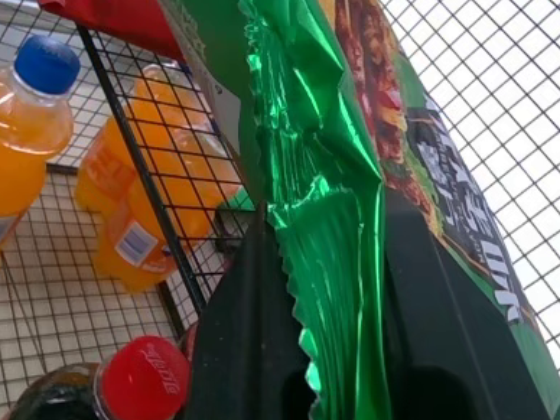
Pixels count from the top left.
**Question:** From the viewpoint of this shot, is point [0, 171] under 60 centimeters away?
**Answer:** yes

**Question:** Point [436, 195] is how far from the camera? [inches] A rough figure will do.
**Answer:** I'd estimate 5 inches.

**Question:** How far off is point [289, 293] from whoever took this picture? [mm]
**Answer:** Its depth is about 66 millimeters.

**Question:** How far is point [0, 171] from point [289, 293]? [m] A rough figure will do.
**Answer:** I'd say 0.26 meters.

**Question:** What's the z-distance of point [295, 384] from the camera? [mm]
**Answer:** About 62 millimeters.

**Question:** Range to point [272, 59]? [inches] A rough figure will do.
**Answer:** Looks like 3 inches.

